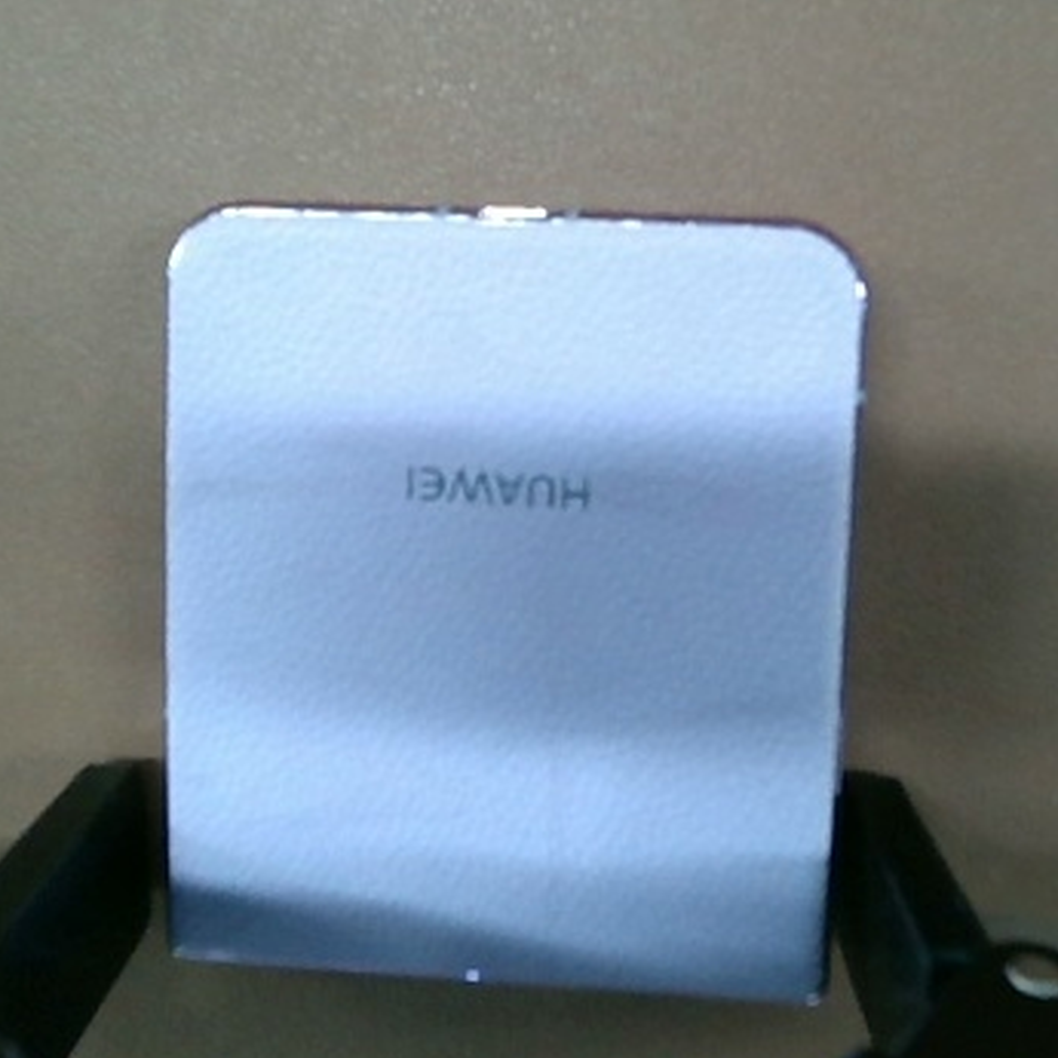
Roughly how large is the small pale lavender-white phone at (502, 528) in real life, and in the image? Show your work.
True size ≈ 8.5 cm
Edge pixels: (477, 980), (521, 208)
Size in pixels = √((521 − 477)² + (980 − 208)²) = 773 px
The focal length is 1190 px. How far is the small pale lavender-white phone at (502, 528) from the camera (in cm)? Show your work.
Distance from the camera = focal length × true size / size in pixels = 1190 × 8.5 / 773 = 13.1 cm
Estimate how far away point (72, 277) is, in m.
0.14
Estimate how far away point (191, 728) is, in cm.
13.0
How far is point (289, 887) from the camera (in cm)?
13.1
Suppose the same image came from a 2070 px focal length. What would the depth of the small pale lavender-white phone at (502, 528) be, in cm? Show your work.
Distance from the camera = focal length × true size / size in pixels = 2070 × 8.5 / 773 = 22.8 cm
